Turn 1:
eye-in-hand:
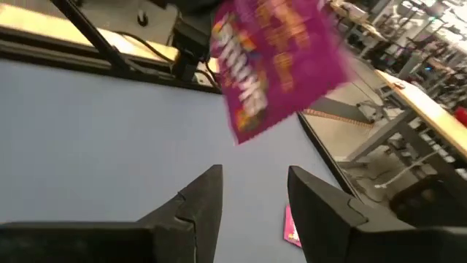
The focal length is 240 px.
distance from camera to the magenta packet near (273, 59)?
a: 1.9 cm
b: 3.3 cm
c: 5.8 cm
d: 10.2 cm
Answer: d: 10.2 cm
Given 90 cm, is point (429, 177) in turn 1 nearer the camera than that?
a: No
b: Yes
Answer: a: No
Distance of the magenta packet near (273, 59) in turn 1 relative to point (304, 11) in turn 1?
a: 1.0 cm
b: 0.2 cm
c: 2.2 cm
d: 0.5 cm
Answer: c: 2.2 cm
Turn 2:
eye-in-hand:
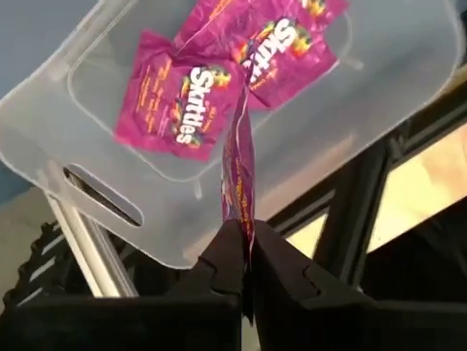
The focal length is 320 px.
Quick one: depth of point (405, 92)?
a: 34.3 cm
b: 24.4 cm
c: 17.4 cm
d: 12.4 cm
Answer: c: 17.4 cm
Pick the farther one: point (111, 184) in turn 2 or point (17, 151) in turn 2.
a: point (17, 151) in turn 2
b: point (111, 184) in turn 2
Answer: b: point (111, 184) in turn 2
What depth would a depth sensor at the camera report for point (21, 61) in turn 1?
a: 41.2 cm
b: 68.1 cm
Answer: a: 41.2 cm
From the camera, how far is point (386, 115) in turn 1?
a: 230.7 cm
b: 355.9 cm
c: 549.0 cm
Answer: b: 355.9 cm
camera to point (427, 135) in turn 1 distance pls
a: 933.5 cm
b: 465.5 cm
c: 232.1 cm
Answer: c: 232.1 cm
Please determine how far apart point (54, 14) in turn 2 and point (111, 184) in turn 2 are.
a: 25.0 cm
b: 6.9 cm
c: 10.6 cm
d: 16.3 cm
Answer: c: 10.6 cm
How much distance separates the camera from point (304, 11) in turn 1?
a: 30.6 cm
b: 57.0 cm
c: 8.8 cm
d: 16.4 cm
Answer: c: 8.8 cm
